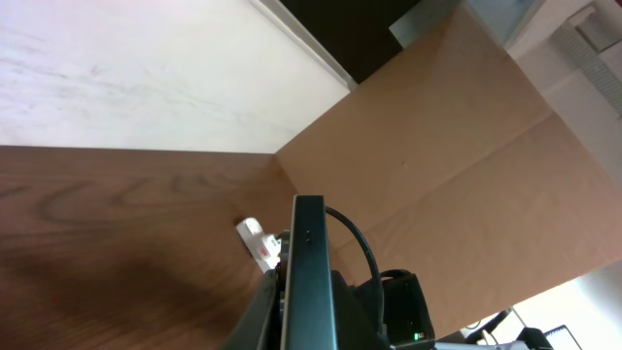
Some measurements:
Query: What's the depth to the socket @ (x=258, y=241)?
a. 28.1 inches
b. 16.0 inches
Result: a
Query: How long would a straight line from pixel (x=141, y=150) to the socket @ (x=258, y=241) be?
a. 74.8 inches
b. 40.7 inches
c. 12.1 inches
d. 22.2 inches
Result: c
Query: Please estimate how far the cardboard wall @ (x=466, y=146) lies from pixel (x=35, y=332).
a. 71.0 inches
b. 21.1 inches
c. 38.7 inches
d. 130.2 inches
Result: c
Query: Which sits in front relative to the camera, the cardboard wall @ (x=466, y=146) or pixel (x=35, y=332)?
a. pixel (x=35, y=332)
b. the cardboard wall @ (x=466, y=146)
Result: a
